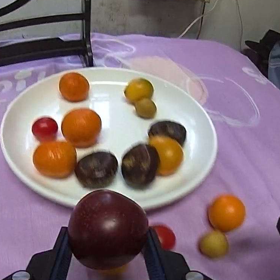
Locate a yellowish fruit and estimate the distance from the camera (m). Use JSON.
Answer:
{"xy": [213, 244], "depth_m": 0.186}

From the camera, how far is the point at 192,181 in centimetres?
21.0

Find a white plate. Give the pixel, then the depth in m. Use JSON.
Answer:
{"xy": [201, 125], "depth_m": 0.298}

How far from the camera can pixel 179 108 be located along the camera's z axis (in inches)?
13.13

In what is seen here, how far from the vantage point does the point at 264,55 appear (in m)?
1.010

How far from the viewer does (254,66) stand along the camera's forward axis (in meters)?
0.563

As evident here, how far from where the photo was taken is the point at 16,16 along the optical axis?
0.795 m

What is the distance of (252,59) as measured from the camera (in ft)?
3.887

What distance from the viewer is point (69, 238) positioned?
0.320 feet

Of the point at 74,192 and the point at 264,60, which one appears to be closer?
the point at 74,192

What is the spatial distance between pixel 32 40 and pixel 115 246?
40.0 cm

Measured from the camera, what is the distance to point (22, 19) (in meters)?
0.325

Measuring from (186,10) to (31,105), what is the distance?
40.21 inches

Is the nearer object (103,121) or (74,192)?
(74,192)

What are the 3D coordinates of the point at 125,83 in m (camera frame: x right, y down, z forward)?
(-0.020, -0.090, 0.359)

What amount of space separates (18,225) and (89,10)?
0.347 metres

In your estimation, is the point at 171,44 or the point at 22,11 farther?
the point at 22,11

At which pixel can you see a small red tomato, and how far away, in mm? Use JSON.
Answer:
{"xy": [165, 236], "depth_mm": 179}

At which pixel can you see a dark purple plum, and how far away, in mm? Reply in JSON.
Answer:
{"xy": [107, 226], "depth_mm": 93}

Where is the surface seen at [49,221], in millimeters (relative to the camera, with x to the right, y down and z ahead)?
(-82, 75, 192)

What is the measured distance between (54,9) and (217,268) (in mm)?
1045
